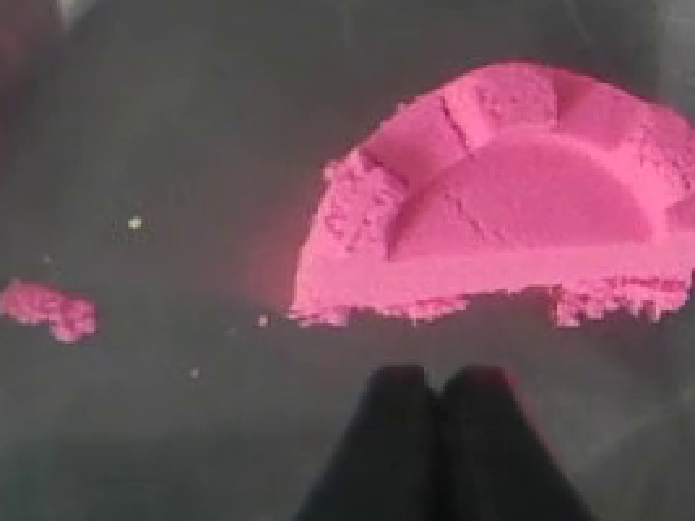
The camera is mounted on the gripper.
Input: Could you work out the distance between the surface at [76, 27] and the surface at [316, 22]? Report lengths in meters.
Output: 0.040 m
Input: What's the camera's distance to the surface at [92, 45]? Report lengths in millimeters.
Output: 206 mm
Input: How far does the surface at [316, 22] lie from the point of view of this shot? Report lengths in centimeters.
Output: 21.6 cm
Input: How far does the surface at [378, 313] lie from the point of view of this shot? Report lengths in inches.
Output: 8.3 in
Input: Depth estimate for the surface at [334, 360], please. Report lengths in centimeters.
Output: 20.8 cm
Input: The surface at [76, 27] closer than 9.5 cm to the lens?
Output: No
